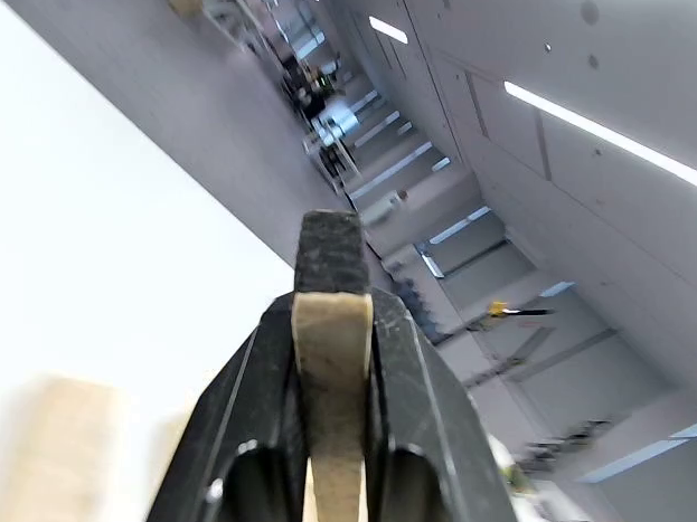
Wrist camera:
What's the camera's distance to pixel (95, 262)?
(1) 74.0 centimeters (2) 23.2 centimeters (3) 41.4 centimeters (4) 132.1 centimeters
(2) 23.2 centimeters
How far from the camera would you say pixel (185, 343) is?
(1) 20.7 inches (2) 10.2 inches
(2) 10.2 inches
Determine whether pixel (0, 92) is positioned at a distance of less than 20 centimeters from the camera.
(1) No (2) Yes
(1) No
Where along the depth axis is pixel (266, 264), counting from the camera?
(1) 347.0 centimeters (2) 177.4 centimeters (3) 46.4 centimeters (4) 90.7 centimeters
(3) 46.4 centimeters
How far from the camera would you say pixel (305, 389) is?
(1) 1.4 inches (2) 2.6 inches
(2) 2.6 inches
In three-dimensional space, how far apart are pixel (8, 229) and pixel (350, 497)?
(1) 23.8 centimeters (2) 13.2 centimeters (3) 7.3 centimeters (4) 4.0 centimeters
(1) 23.8 centimeters
